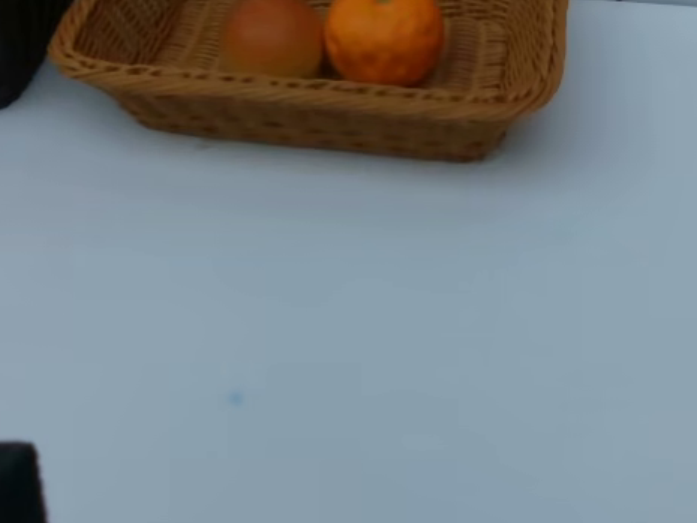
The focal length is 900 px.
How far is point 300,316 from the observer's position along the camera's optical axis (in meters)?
0.476

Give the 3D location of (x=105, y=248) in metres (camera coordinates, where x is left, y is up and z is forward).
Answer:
(0.138, 0.008, 0.517)

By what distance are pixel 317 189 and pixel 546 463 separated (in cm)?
21.6

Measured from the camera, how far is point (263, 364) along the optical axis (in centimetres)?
45.7

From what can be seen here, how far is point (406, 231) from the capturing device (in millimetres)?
513

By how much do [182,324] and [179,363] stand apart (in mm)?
25

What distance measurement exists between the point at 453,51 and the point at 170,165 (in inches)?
8.07

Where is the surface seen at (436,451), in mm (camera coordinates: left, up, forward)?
(-41, -88, 418)

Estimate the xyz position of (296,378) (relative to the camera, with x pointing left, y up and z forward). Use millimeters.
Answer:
(26, -58, 450)

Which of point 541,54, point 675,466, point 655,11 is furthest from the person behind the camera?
point 655,11

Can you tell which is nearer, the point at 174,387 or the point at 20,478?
the point at 20,478

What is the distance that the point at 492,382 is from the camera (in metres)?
0.441

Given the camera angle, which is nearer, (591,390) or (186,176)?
(591,390)

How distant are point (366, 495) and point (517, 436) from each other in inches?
2.99

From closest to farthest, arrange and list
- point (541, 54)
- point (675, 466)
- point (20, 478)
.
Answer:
point (20, 478) < point (675, 466) < point (541, 54)

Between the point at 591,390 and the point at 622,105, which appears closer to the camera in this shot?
the point at 591,390

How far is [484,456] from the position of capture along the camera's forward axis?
41.5 centimetres

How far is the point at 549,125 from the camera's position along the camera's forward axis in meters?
0.568

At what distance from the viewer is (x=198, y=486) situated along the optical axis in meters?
0.413

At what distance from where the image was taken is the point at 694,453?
16.17 inches

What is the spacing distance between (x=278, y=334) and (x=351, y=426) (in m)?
0.067

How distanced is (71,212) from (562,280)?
0.287 metres

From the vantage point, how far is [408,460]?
0.416 metres
